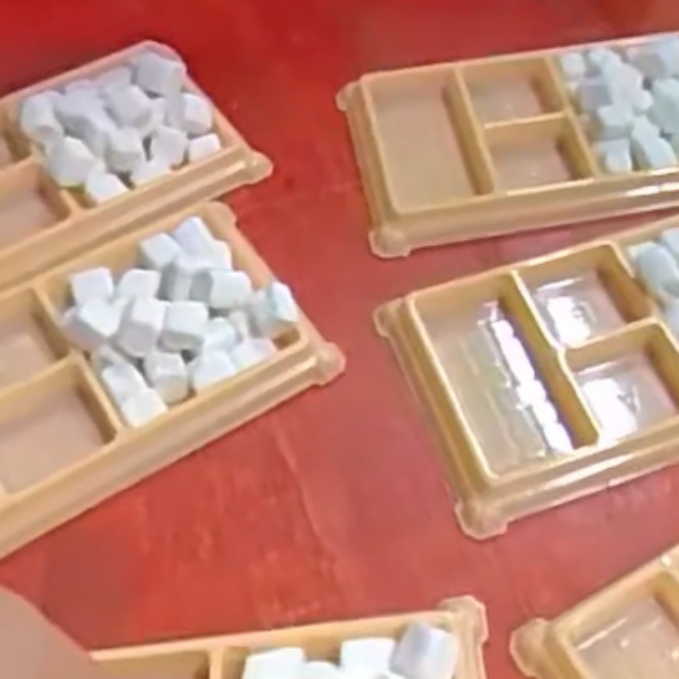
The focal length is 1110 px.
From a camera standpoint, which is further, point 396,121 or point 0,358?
point 396,121

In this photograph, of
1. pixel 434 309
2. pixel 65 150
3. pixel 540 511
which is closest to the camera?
pixel 540 511

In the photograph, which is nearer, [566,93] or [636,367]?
[636,367]

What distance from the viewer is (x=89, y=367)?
32.5 centimetres

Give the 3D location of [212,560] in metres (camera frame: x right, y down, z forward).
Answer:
(-0.032, 0.057, 0.298)

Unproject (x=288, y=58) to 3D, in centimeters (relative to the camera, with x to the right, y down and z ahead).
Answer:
(-1.9, -10.6, 41.4)

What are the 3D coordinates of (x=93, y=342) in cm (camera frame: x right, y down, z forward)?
(-6.9, 0.0, 32.4)

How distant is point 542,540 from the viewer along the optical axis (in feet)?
0.960

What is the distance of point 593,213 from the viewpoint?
34.6 cm

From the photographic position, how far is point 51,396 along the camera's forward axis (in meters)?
0.327

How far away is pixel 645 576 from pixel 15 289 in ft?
0.657

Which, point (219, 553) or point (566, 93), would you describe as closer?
point (219, 553)

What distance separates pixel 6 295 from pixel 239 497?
0.097 m

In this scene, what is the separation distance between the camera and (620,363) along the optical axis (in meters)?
0.319

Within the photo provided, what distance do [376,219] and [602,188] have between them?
74 mm

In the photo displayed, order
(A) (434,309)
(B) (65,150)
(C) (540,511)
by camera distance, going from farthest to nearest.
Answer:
(B) (65,150)
(A) (434,309)
(C) (540,511)

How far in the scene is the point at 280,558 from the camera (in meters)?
0.297

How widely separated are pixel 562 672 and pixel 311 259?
151 millimetres

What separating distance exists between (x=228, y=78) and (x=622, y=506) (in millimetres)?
215

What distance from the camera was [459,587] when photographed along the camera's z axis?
28.5cm

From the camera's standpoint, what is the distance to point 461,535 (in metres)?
0.294

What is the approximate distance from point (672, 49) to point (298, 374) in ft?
0.574

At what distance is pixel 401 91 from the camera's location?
1.267 ft
